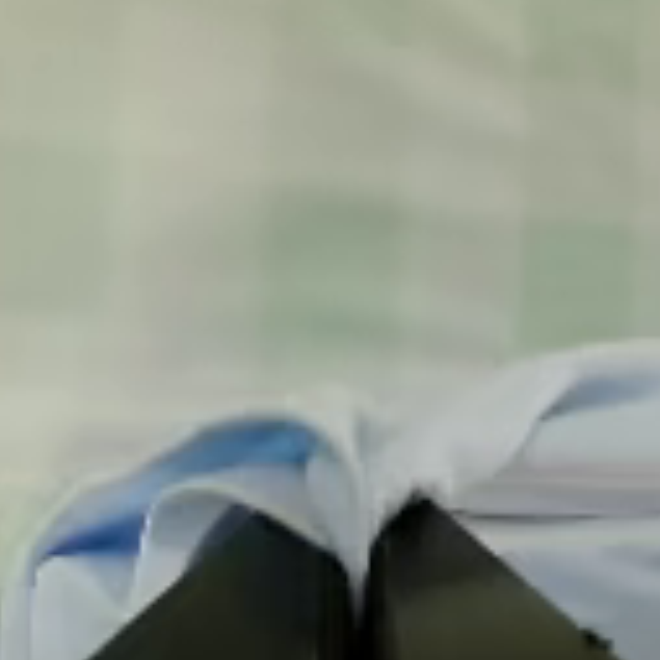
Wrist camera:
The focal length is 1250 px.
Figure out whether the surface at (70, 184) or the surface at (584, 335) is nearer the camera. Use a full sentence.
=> Of the surface at (584, 335) and the surface at (70, 184), nearest the camera position is the surface at (70, 184).
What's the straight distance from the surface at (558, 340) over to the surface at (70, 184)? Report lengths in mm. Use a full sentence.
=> distance from the surface at (558, 340) to the surface at (70, 184) is roughly 141 mm
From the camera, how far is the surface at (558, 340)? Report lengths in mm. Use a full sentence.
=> The surface at (558, 340) is at a depth of 346 mm.
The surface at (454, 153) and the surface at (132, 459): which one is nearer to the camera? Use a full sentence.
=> Looking at the surface at (454, 153) and the surface at (132, 459), the camera sits closer to the surface at (132, 459).
